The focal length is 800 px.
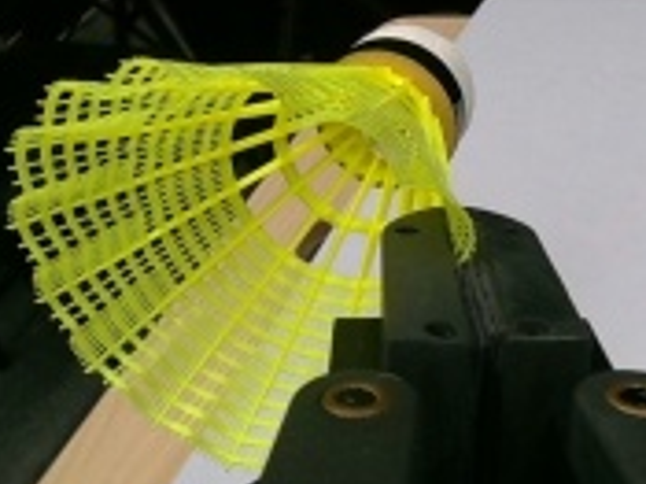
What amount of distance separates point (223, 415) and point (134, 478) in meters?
0.302

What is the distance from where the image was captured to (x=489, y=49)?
1.861 feet

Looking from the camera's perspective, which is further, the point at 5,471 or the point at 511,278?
the point at 5,471

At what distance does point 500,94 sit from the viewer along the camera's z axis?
0.528 metres

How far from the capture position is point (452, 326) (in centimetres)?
8.5

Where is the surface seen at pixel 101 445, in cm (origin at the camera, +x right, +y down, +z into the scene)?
(-12.5, 11.6, 46.5)

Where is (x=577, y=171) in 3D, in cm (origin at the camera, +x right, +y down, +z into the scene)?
(14.8, -4.1, 45.5)

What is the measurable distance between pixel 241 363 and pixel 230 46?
1.475m

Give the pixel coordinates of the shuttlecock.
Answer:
(204,223)

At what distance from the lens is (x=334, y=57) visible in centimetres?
161.3

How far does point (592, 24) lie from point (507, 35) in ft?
0.195

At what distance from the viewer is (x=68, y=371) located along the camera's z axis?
1477 millimetres

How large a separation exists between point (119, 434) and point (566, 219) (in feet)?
0.917

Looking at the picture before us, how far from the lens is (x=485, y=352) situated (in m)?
0.085

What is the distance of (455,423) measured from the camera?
0.081 m

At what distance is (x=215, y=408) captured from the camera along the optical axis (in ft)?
0.527

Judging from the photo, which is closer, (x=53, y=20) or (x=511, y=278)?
(x=511, y=278)
